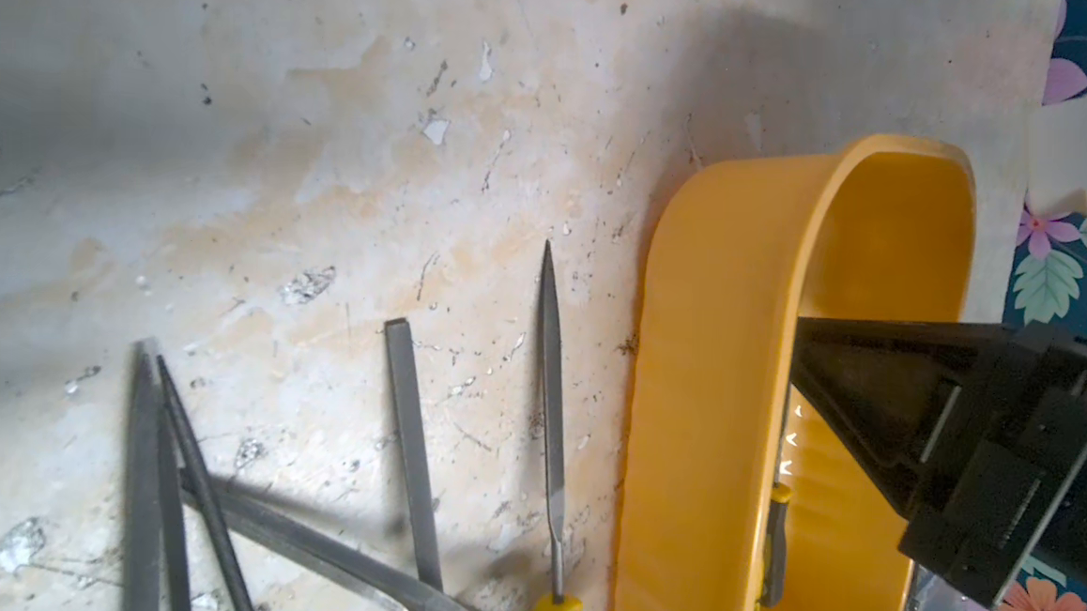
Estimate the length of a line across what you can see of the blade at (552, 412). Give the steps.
Actual span ~ 11.6 cm
Endpoints: (547, 243), (558, 599)
Span in pixels = sqrt((558 - 547)**2 + (599 - 243)**2) = 356 px
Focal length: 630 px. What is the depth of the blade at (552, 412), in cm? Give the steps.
Distance = focal length * actual span / span in pixels = 630 * 11.6 / 356 = 20.5 cm
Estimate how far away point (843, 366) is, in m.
0.233
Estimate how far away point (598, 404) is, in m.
0.242
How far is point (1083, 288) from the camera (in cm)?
58.5
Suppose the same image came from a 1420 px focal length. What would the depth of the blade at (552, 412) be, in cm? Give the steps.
Distance = focal length * actual span / span in pixels = 1420 * 11.6 / 356 = 46.3 cm
